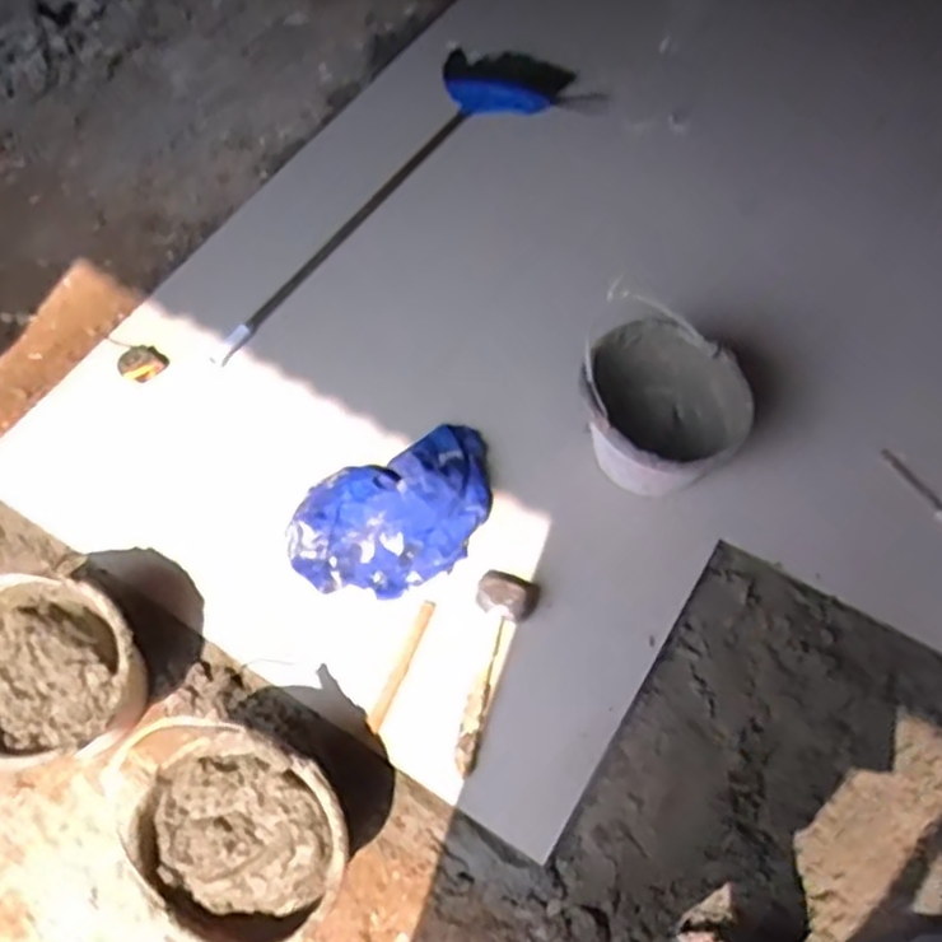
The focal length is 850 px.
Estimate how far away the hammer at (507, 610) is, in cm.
134.9
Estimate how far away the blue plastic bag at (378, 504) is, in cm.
148.2
